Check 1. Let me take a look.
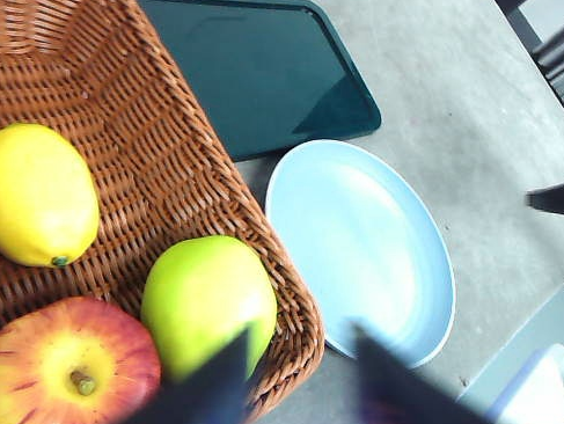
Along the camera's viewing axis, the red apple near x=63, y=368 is 210 millimetres out.
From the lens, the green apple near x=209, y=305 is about 252 millimetres away.
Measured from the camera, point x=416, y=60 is 668 millimetres away.
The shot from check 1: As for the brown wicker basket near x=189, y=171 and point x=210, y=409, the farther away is the brown wicker basket near x=189, y=171.
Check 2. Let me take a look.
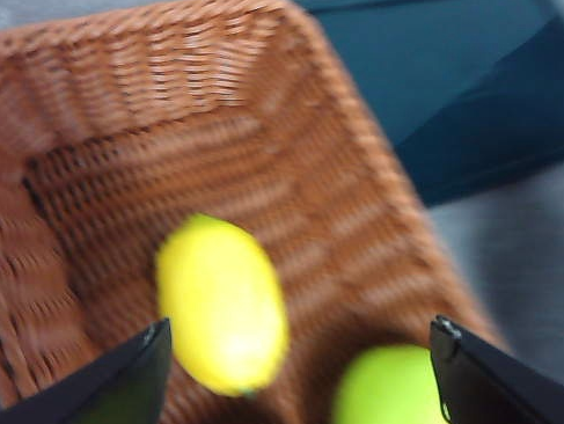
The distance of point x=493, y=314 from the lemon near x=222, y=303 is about 189 millimetres.
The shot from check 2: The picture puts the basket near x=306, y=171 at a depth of 302 millimetres.
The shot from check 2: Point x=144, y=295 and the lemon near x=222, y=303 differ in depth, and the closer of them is the lemon near x=222, y=303.
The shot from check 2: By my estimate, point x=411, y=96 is 360 millimetres from the camera.
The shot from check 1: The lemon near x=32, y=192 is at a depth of 251 millimetres.
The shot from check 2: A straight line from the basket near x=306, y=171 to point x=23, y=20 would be 184 millimetres long.
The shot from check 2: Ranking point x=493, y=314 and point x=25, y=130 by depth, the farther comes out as point x=493, y=314.
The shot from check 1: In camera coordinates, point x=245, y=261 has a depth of 274 millimetres.
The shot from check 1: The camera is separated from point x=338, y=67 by 553 millimetres.
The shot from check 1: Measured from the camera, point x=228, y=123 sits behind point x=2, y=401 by 231 millimetres.
